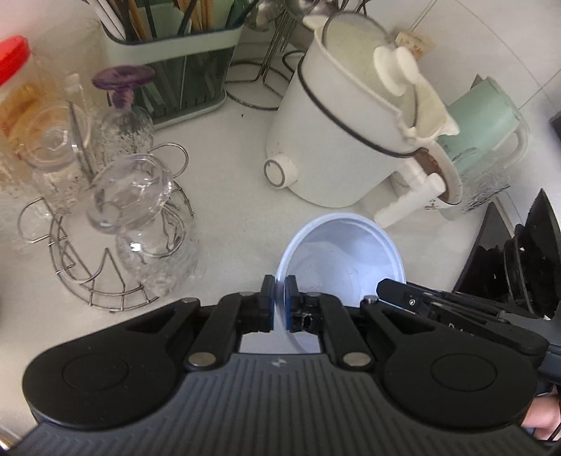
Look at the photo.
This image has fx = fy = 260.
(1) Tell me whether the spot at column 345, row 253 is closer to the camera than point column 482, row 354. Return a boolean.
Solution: false
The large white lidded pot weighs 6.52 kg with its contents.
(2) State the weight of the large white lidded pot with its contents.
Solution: 6.52 kg
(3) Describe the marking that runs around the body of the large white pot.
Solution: A thin dark band
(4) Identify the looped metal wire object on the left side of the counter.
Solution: It is a wire rack holding clear glasses.
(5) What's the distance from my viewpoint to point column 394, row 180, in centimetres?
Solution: 40.6
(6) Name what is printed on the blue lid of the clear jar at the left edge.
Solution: The lid of that jar is red, not blue, and no print can be seen on it.
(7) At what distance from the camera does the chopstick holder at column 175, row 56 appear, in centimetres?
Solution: 22.5
